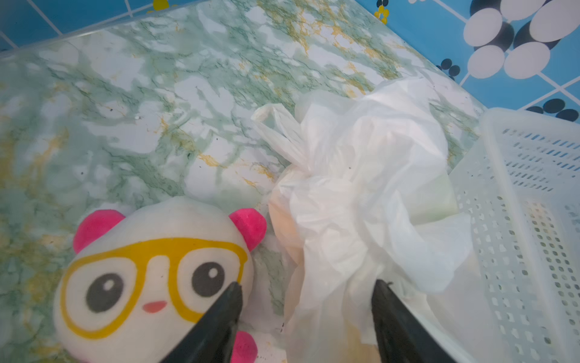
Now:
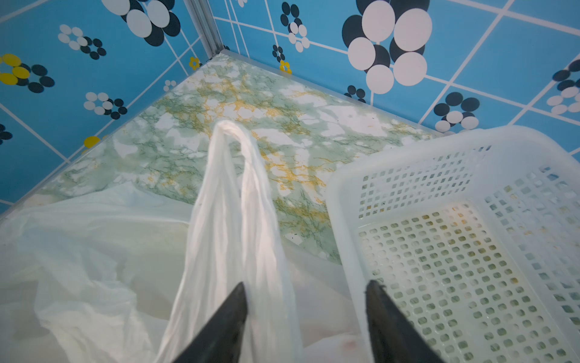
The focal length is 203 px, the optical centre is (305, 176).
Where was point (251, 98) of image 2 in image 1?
[349, 29]
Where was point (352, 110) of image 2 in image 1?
[448, 82]
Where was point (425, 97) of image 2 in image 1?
[524, 95]
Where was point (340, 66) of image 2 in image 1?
[448, 34]
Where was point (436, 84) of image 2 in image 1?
[546, 85]
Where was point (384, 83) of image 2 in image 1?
[488, 68]
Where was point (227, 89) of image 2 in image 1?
[325, 10]
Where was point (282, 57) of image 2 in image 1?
[384, 2]
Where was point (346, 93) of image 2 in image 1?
[438, 65]
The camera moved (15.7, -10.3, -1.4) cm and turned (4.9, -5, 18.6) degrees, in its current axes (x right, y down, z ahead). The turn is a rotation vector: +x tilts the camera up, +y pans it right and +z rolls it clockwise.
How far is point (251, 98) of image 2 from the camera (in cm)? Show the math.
Same point in image 1: (349, 29)
Lens distortion: small, but non-square pixels can throw off triangulation
Depth ≈ 44.5 cm
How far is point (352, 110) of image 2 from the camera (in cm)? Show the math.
Same point in image 1: (448, 82)
Lens distortion: small, but non-square pixels can throw off triangulation
Depth ≈ 40.9 cm
